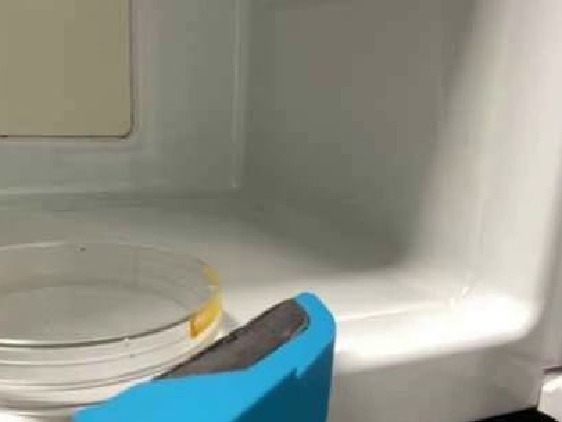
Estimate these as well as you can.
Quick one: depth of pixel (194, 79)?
41.2 cm.
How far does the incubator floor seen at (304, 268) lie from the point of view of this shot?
28.6 cm.
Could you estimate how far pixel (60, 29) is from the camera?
37.8 cm.
